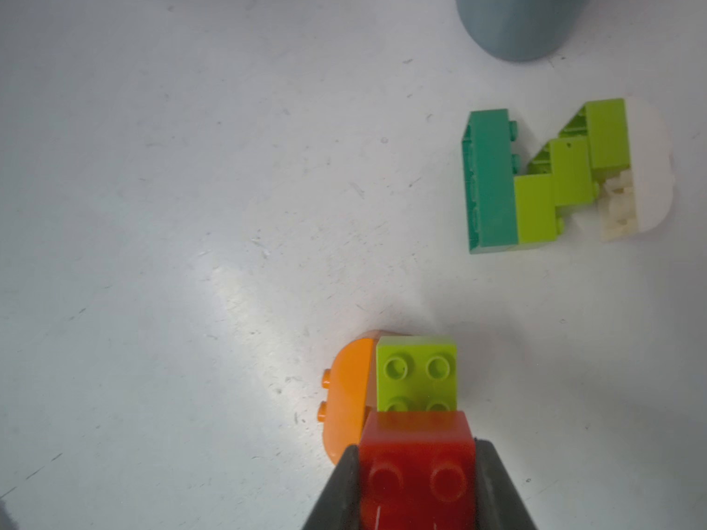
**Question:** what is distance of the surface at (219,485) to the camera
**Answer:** Maybe 18.7 centimetres.

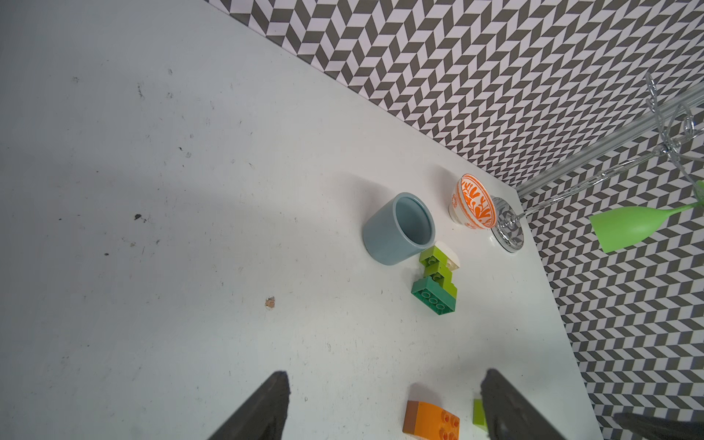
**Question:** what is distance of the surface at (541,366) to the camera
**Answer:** Maybe 52.6 centimetres.

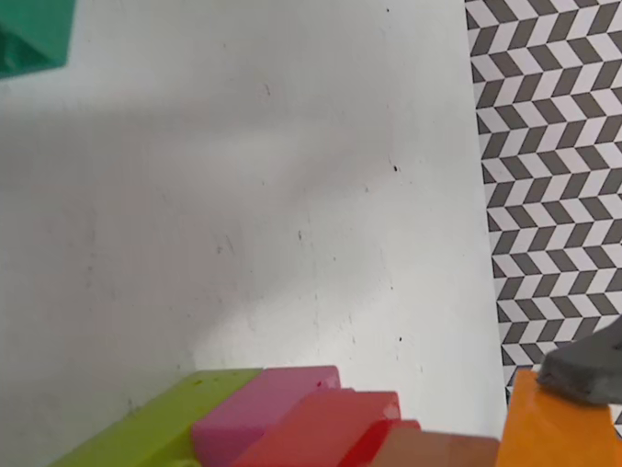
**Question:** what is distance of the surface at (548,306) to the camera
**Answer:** Maybe 65.4 centimetres.

